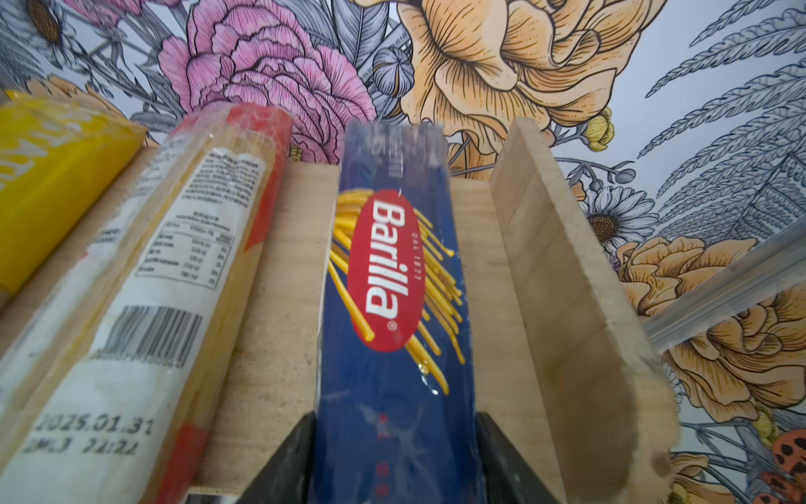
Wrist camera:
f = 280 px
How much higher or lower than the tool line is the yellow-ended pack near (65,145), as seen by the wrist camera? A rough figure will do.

7 cm up relative to the gripper axis.

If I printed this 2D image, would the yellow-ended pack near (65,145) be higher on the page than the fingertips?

Yes.

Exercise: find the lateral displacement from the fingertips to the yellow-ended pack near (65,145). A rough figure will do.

20 cm to the left to line up with the yellow-ended pack near (65,145).

